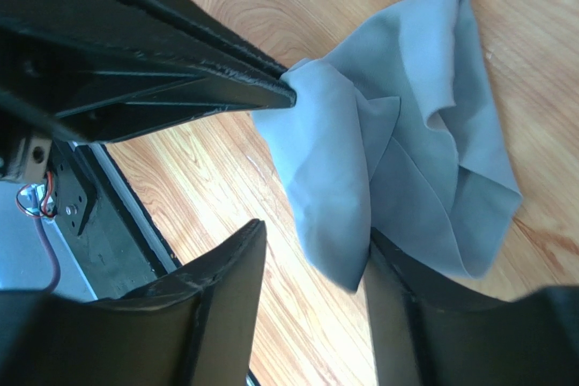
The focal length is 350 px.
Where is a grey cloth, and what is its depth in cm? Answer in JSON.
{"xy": [390, 157], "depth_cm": 13.9}
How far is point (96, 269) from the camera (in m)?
0.35
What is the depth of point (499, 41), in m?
0.12
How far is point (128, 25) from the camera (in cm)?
8.9
